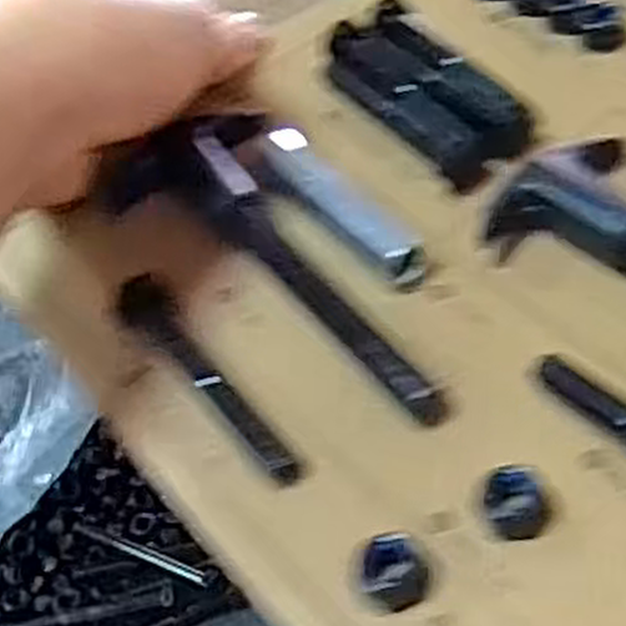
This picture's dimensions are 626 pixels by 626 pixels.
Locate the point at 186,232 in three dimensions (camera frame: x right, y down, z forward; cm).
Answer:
(-3.8, -2.4, 30.8)

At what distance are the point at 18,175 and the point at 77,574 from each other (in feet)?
1.177

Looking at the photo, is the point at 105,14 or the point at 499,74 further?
the point at 499,74

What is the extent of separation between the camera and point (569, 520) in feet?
0.733

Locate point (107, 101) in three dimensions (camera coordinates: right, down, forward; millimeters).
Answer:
(-52, -54, 263)

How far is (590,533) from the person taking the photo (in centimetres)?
22.0

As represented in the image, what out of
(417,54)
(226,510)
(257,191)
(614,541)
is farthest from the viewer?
(417,54)

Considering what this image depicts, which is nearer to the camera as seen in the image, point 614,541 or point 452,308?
point 614,541

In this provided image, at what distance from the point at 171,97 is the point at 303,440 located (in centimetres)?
10.5

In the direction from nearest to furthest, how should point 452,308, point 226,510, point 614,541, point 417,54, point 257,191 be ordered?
point 614,541
point 226,510
point 452,308
point 257,191
point 417,54

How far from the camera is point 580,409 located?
9.50 inches

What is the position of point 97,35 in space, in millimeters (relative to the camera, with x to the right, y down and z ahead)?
(-52, -67, 249)

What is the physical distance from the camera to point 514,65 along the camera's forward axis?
1.083 ft

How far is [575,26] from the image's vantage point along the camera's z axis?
334mm

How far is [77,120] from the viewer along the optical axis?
26.1 cm

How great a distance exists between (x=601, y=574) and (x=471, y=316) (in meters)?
0.084

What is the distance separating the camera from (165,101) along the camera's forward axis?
0.285m

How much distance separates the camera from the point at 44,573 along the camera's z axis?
56.4 cm

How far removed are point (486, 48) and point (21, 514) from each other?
0.381 metres

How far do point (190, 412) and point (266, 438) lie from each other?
0.025 m

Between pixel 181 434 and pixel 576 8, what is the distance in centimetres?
19.6

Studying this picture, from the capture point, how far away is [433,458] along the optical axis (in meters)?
0.244

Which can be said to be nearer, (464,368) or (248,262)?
(464,368)
